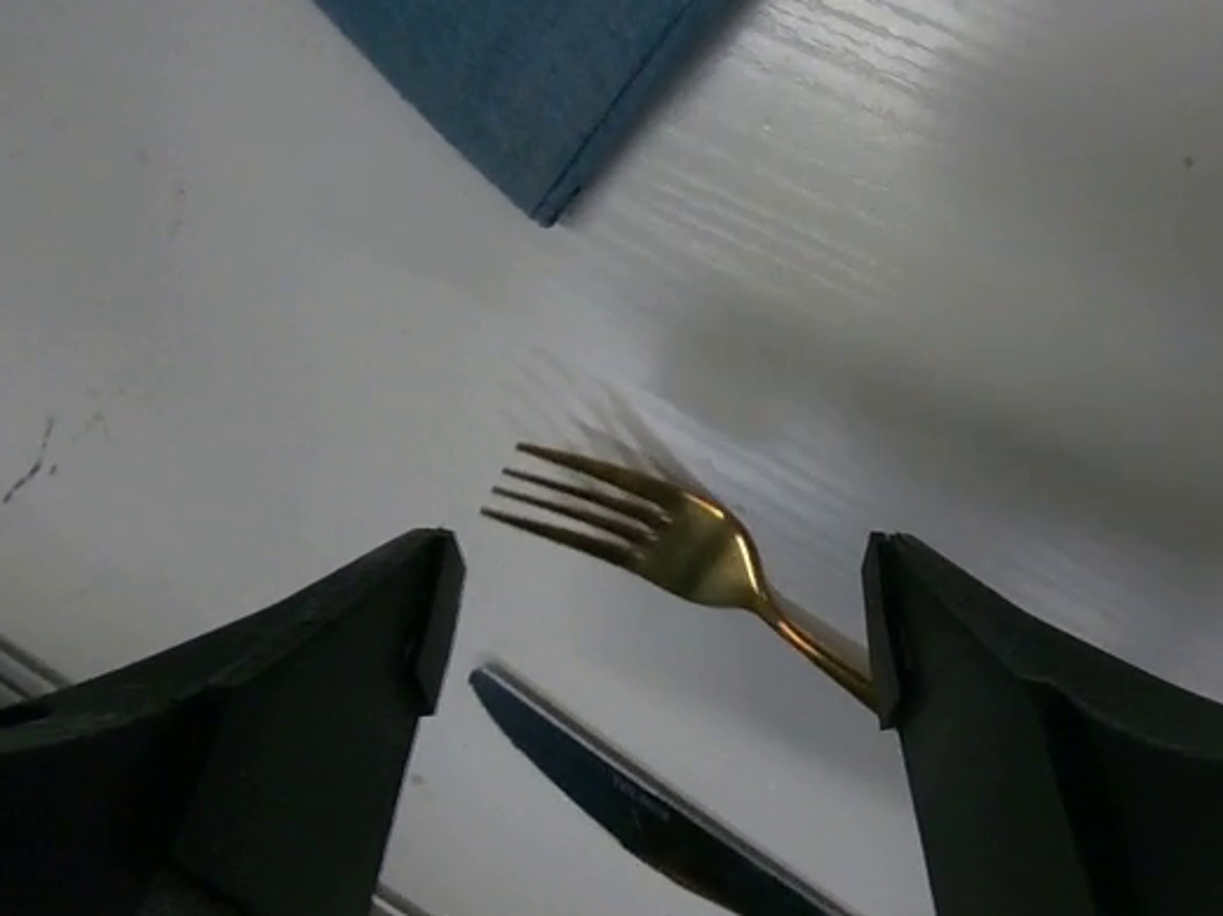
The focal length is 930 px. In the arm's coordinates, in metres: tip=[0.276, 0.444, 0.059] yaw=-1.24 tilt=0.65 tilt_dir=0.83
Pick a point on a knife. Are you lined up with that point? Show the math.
Knife: pixel (618, 795)
Where the gripper would land if lowered vertically: (736, 473)
Offset right in the picture ≈ -0.029 m
Offset up in the picture ≈ -0.085 m
Picture right, in the arm's axes = (cos(yaw), sin(yaw)) = (cos(-1.24), sin(-1.24)) = (0.325, -0.946)
Picture up, in the arm's axes = (-sin(yaw), cos(yaw)) = (0.946, 0.325)
Move = offset right · picture right + offset up · picture up = -0.029 · (0.325, -0.946) + (-0.085) · (0.946, 0.325) = (-0.090, 0.000) m
Goal = tip + move = (0.276, 0.444) + (-0.090, 0.000) = (0.186, 0.444) m
Length of the move = √((-0.090)² + 0.000²) = 0.090 m
Lined up (within 0.02 m)? 0.090 ≥ 0.02, so no
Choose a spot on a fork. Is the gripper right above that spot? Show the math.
Fork: pixel (656, 527)
Where the gripper would land if lowered vertically: (736, 473)
Offset right in the picture ≈ -0.018 m
Offset up in the picture ≈ -0.014 m
Picture right, in the arm's axes = (cos(yaw), sin(yaw)) = (cos(-1.24), sin(-1.24)) = (0.325, -0.946)
Picture up, in the arm's axes = (-sin(yaw), cos(yaw)) = (0.946, 0.325)
Move = offset right · picture right + offset up · picture up = -0.018 · (0.325, -0.946) + (-0.014) · (0.946, 0.325) = (-0.019, 0.012) m
Goal = tip + move = (0.276, 0.444) + (-0.019, 0.012) = (0.257, 0.456) m
Length of the move = √((-0.019)² + 0.012²) = 0.022 m
Lined up (within 0.02 m)? 0.022 ≥ 0.02, so no
